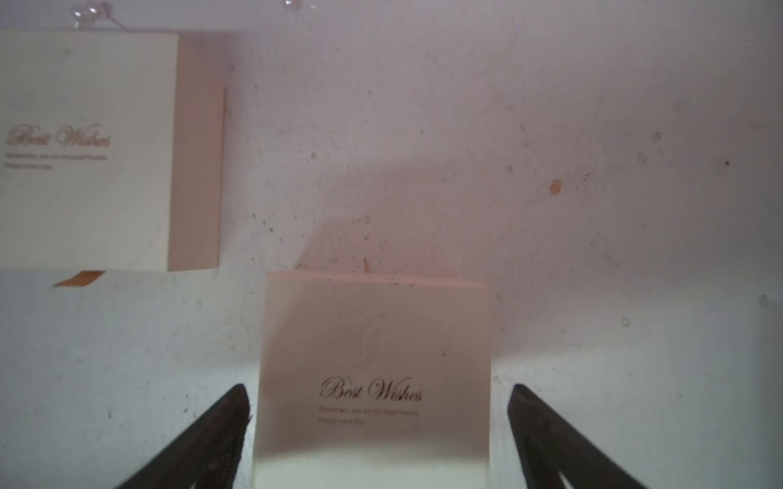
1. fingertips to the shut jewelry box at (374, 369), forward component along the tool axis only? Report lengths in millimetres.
That'd be 13 mm.
